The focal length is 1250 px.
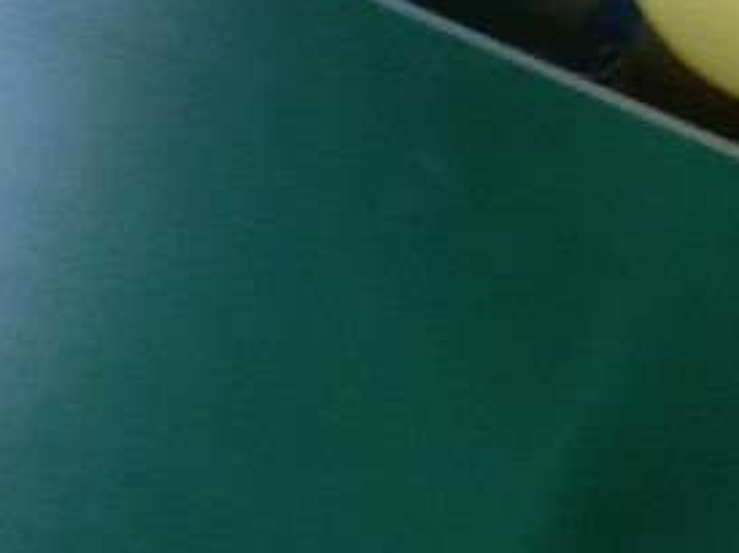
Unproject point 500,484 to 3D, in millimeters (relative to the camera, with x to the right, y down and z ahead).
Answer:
(20, 32, 190)

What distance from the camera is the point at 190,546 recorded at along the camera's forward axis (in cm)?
19.8

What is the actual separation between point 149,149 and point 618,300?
71 millimetres

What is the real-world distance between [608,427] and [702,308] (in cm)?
2.3

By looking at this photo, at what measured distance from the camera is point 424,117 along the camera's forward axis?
7.07 inches

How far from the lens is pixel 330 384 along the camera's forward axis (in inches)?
7.47

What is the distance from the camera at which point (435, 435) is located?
7.45 inches

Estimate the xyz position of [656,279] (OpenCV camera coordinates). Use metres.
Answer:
(0.042, 0.000, 0.181)

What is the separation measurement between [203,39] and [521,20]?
8.4 centimetres

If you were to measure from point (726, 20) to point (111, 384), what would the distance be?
0.117 meters

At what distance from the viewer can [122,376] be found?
19.3cm

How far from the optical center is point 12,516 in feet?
0.656

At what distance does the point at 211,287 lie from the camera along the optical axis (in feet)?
0.619

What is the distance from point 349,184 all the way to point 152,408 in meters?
0.046

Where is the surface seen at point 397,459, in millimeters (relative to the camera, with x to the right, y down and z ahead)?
(4, 28, 191)

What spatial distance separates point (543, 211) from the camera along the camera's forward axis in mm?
180

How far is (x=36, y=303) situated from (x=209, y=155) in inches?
1.37

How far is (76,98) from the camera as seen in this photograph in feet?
0.607
